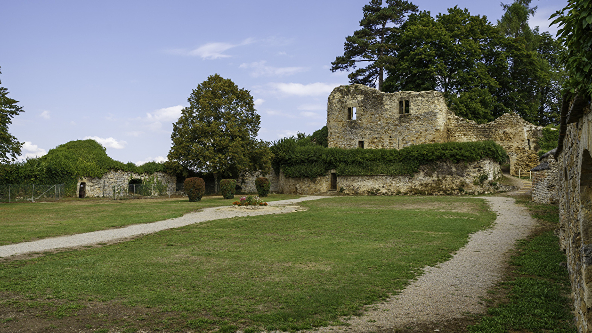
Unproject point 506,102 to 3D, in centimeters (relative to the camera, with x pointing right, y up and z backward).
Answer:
(1832, 563, -3605)

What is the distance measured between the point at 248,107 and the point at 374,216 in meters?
18.6

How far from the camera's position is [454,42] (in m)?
34.1

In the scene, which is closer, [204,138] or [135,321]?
[135,321]

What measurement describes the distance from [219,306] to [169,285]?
1.42 metres

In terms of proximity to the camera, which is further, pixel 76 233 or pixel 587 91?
pixel 76 233

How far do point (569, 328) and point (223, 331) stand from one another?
4.06 metres

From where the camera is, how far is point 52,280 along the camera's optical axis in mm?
6777

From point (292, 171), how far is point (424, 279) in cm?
2655

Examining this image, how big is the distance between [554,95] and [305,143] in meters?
22.6

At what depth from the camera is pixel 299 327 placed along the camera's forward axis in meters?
4.99

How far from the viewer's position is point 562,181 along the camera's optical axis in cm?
989

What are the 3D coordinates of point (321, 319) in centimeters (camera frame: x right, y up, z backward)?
(32, -198, -532)

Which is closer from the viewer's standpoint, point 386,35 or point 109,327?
point 109,327

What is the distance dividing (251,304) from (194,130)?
25.2m

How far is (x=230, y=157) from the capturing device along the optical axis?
3015 cm

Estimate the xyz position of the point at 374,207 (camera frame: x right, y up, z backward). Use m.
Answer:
(4.00, -2.07, -20.94)

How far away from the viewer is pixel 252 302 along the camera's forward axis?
5838 millimetres

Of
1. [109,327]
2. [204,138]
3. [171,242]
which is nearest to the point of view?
[109,327]

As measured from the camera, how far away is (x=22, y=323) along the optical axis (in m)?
4.89

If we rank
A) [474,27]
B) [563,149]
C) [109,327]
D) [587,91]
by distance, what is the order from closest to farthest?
[587,91], [109,327], [563,149], [474,27]

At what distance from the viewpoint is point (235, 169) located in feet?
111

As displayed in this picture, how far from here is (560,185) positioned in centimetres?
1228
